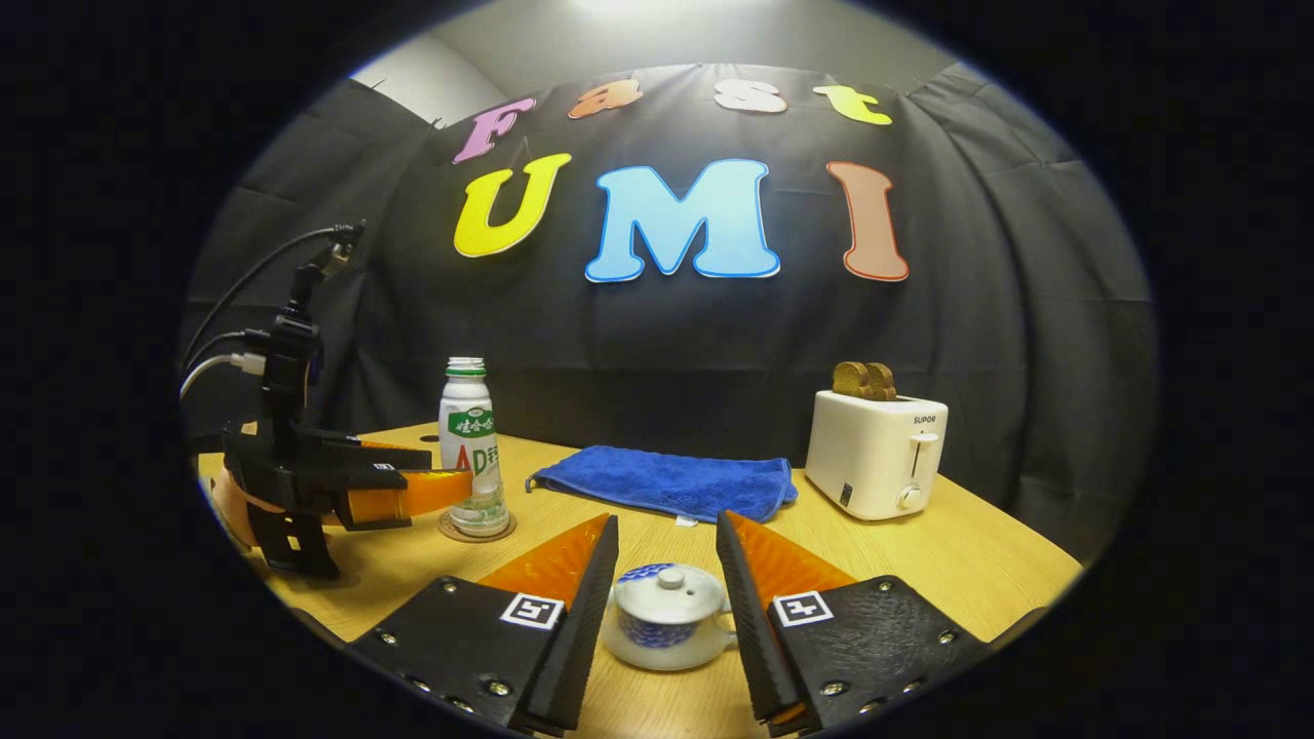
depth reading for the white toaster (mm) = 292
